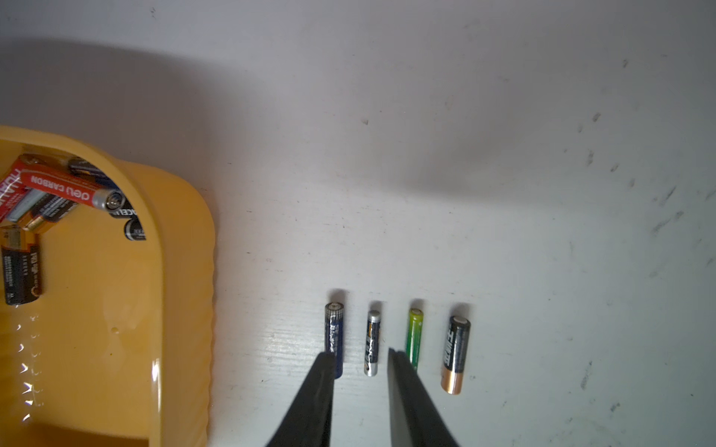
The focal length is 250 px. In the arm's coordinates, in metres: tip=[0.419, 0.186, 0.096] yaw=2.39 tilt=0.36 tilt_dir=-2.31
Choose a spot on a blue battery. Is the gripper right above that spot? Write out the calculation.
Blue battery: at (334, 308)
Spot straight below the gripper: (359, 287)
Offset right in the image ≈ -0.017 m
Offset up in the image ≈ -0.011 m
Image right, in the arm's axes = (cos(yaw), sin(yaw)) = (cos(2.39), sin(2.39)) = (-0.731, 0.683)
Image up, in the arm's axes = (-sin(yaw), cos(yaw)) = (-0.683, -0.731)
Move = offset right × image right + offset up × image up = -0.017 × (-0.731, 0.683) + (-0.011) × (-0.683, -0.731) = (0.020, -0.004) m
Target = tip + move = (0.419, 0.186) + (0.020, -0.004) = (0.439, 0.182) m
Distance to move = √(0.020² + (-0.004)²) = 0.02040 m
Lined up (within 0.02 m)? 0.02040 ≥ 0.02, so no
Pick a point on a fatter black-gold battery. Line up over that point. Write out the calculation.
Fatter black-gold battery: at (458, 328)
Spot straight below the gripper: (359, 287)
Offset right in the image ≈ 0.066 m
Offset up in the image ≈ -0.023 m
Image right, in the arm's axes = (cos(yaw), sin(yaw)) = (cos(2.39), sin(2.39)) = (-0.731, 0.683)
Image up, in the arm's axes = (-sin(yaw), cos(yaw)) = (-0.683, -0.731)
Move = offset right × image right + offset up × image up = 0.066 × (-0.731, 0.683) + (-0.023) × (-0.683, -0.731) = (-0.033, 0.062) m
Target = tip + move = (0.419, 0.186) + (-0.033, 0.062) = (0.386, 0.248) m
Distance to move = √((-0.033)² + 0.062²) = 0.070 m
Lined up already (within 0.02 m)? 0.070 ≥ 0.02, so no
